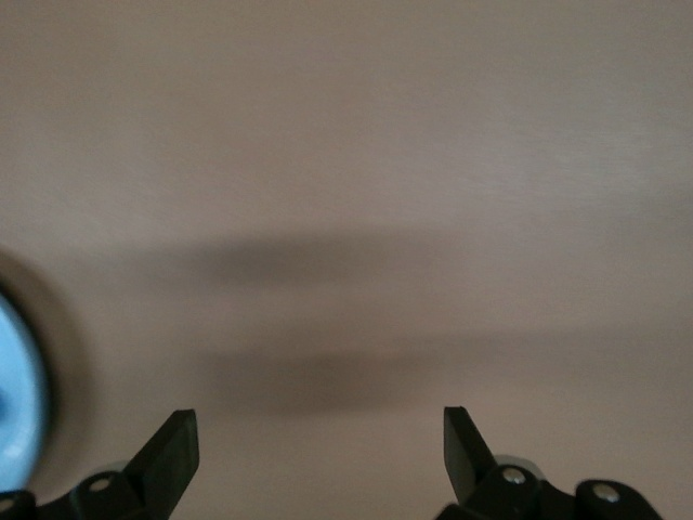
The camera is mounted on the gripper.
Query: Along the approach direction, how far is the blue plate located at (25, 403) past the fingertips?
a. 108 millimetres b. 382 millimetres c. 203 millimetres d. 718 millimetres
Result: a
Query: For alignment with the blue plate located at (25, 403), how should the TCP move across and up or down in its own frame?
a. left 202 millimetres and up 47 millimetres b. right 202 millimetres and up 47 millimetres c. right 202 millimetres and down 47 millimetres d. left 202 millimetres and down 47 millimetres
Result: d
